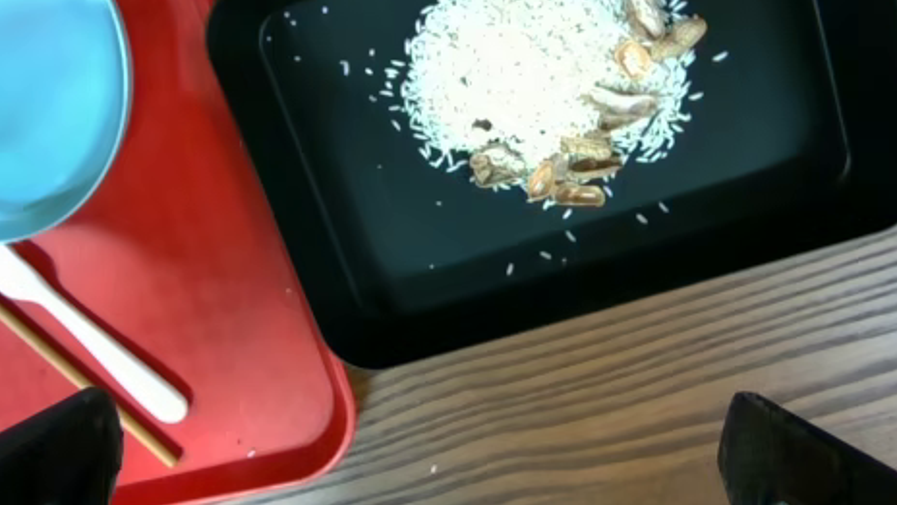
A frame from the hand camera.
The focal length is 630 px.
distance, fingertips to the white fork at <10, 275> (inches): 13.2
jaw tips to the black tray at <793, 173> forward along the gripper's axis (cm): 19.8
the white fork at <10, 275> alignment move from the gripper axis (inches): left: 8.9; down: 4.5
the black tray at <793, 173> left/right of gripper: right
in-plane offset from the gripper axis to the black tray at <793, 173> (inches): right: 6.8; down: 1.7
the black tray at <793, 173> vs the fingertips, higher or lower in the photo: higher
